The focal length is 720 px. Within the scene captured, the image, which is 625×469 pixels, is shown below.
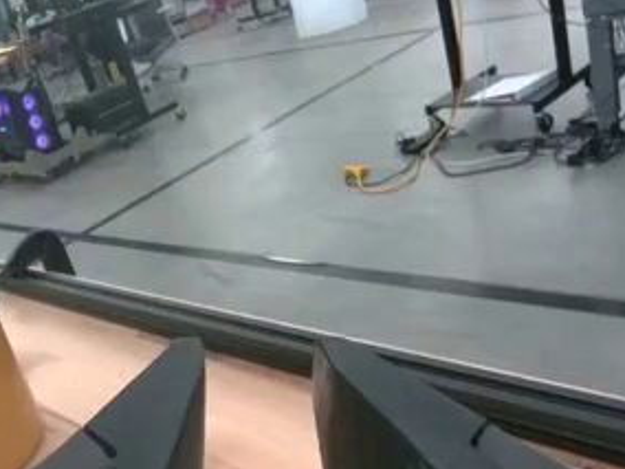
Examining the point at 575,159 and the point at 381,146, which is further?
the point at 381,146

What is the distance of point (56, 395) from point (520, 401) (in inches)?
11.67

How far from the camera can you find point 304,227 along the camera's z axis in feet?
9.516

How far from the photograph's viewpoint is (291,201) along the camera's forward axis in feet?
10.564

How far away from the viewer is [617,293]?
1.963m

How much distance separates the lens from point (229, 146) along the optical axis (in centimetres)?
423.9

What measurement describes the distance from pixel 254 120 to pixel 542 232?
8.585ft

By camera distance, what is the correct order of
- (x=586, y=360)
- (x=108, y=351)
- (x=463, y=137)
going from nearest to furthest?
(x=108, y=351), (x=586, y=360), (x=463, y=137)

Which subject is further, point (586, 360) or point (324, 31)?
point (324, 31)

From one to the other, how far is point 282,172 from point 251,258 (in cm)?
94.6

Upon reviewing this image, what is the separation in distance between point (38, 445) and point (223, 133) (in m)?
4.212

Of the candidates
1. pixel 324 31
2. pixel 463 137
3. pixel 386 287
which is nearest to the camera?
pixel 386 287

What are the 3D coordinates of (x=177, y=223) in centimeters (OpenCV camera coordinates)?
(-64.0, -5.2, 330.1)

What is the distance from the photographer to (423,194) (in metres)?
2.914

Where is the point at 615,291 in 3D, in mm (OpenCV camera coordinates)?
(757, 147, 1974)

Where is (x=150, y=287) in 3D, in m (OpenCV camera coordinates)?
(-0.641, 0.208, 2.755)

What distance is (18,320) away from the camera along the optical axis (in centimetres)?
59.3

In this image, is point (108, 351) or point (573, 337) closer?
point (108, 351)

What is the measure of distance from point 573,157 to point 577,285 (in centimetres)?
93.2

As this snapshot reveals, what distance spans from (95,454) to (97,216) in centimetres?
370.4

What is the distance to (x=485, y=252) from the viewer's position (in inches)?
93.26

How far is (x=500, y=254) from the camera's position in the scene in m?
2.328

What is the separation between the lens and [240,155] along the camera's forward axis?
4052 mm
